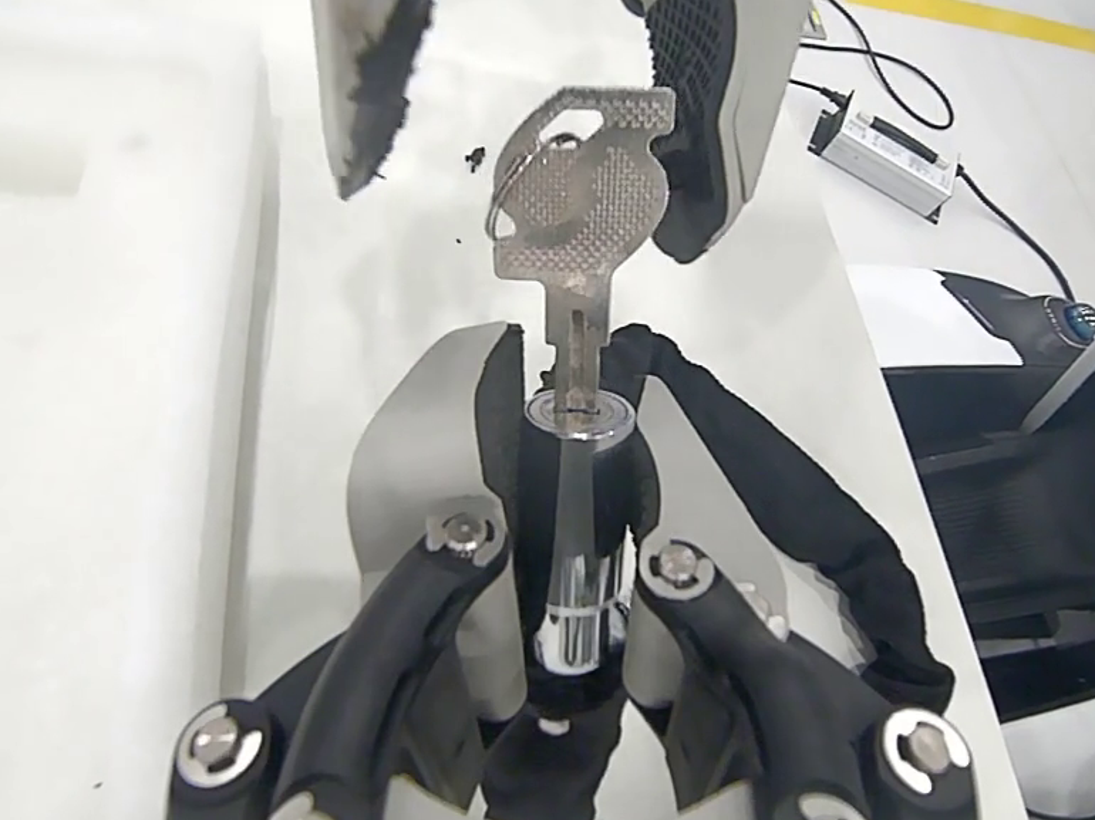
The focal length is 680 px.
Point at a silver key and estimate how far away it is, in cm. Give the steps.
Position in the image: (579, 206)
Edge pixels: (557, 361), (594, 89)
Size in pixels = sqrt((594 - 557)^2 + (361 - 89)^2) = 275 px
Physical size: about 3.9 cm
Depth = focal length * physical size / size in pixels = 680 * 3.9 / 275 = 9.6 cm
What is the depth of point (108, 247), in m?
0.197
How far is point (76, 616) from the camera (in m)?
0.155
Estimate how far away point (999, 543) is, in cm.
62.3
